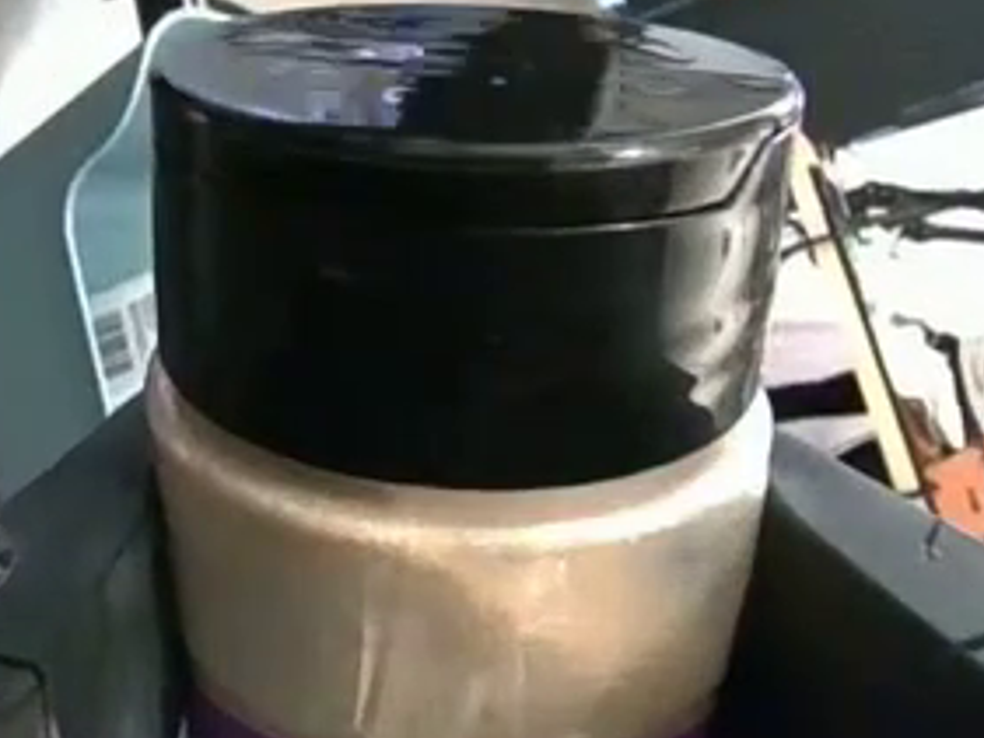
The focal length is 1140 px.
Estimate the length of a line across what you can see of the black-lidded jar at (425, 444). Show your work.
True size ≈ 4.2 cm
Edges: (158, 442), (764, 448)
Size in pixels = sqrt((764 - 158)^2 + (448 - 442)^2) = 606 px
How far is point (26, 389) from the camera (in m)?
0.375
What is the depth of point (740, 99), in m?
0.074
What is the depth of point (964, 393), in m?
3.245
